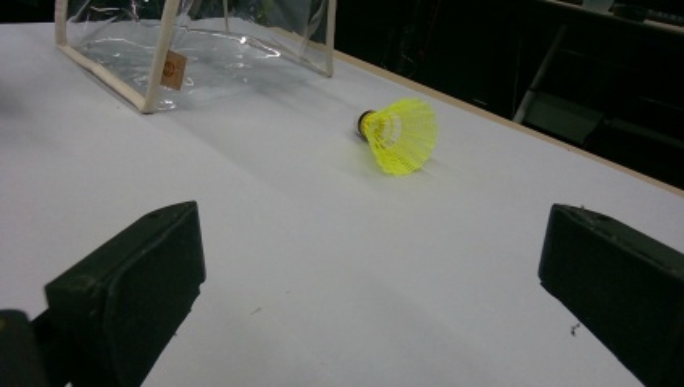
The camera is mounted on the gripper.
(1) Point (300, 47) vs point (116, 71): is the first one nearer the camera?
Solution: no
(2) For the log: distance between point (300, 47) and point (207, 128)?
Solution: 8.6 inches or so.
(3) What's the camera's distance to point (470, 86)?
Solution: It's about 71.2 inches away.
